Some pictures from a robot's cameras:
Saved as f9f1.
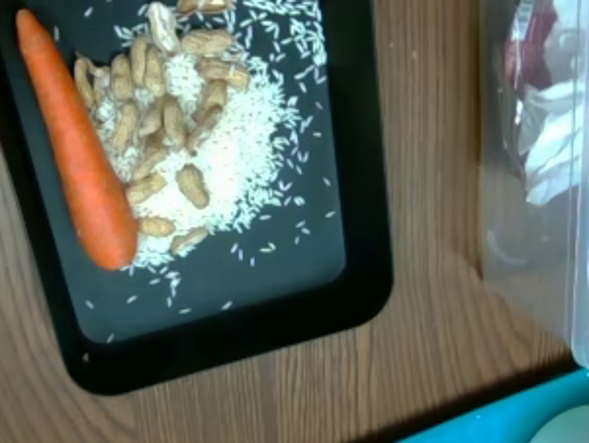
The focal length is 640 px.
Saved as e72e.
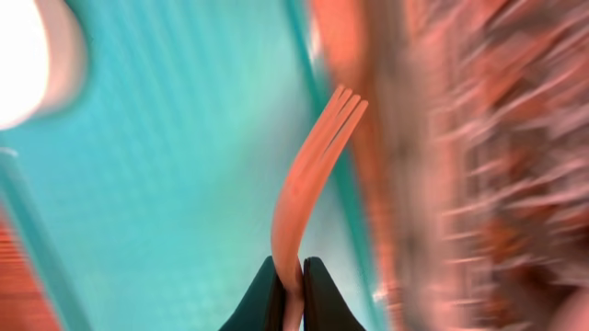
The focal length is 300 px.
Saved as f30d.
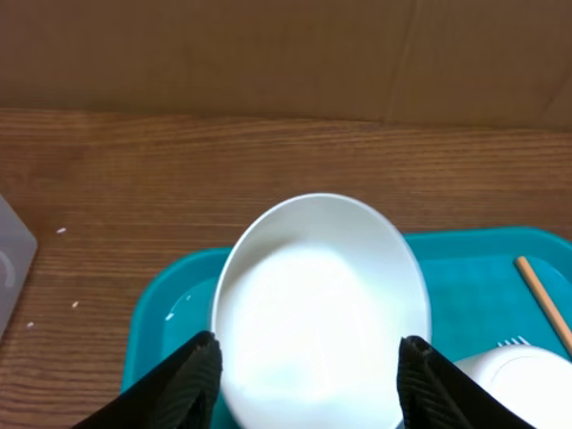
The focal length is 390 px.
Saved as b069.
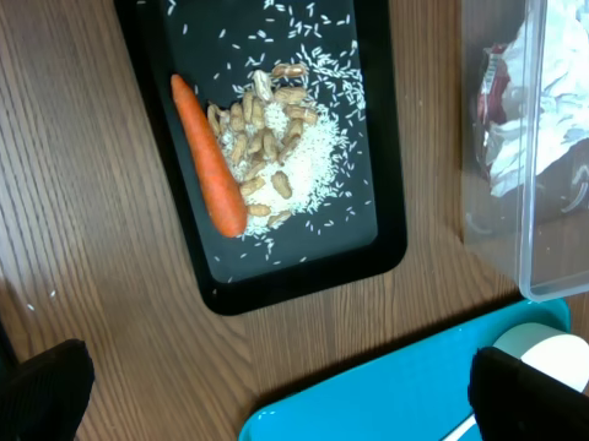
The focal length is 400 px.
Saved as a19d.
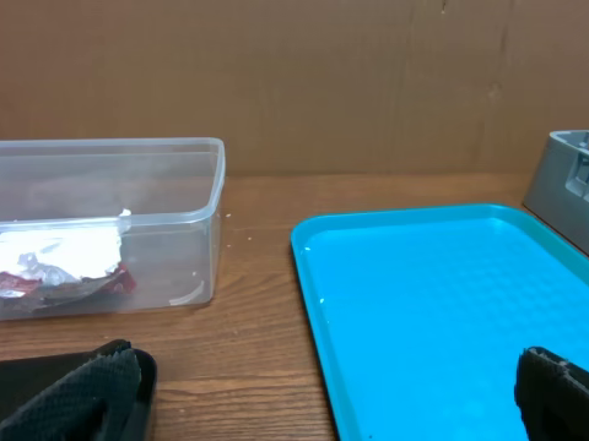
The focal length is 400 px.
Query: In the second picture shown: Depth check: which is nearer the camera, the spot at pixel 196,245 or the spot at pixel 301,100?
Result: spot at pixel 301,100
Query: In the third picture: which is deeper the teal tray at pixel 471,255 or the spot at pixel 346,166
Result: spot at pixel 346,166
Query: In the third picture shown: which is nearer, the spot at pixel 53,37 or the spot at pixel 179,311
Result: spot at pixel 179,311
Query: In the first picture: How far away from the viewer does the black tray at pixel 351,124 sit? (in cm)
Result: 36.8
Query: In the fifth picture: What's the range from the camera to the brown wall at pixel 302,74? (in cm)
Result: 55.1
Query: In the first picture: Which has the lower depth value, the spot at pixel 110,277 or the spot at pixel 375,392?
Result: spot at pixel 110,277
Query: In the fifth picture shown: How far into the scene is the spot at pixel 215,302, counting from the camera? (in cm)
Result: 36.8
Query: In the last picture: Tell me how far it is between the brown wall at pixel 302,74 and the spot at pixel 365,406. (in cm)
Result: 43.6
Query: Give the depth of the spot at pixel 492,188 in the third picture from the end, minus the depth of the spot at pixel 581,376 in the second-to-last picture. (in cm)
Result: -15.1
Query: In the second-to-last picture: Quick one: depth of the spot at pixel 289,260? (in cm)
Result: 38.1
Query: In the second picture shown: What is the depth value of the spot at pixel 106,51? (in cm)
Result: 23.5
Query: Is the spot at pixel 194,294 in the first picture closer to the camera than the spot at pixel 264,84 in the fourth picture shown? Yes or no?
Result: No.
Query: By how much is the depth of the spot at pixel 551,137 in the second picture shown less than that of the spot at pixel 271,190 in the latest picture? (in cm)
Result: 39.4
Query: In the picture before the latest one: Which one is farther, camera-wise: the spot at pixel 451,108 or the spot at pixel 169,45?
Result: spot at pixel 451,108
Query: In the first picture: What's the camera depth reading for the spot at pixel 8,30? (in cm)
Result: 29.1
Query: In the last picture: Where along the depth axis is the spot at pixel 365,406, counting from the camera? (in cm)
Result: 26.7
